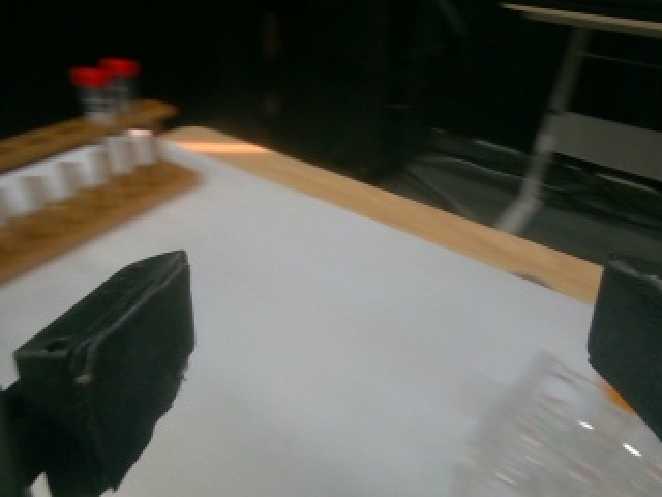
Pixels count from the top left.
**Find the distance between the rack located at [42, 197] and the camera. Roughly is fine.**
Around 0.39 metres.

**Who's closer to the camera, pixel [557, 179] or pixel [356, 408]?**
Pixel [356, 408].

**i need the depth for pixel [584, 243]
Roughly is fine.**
Around 1.56 metres.

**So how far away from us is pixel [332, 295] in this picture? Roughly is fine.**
Around 0.38 metres.

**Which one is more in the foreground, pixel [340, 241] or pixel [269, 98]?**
Pixel [340, 241].

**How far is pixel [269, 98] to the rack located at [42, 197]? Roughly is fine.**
Around 1.36 metres.

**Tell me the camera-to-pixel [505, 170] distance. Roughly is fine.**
Around 2.00 metres.

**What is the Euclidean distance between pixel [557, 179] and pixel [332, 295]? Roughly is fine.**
Around 1.88 metres.

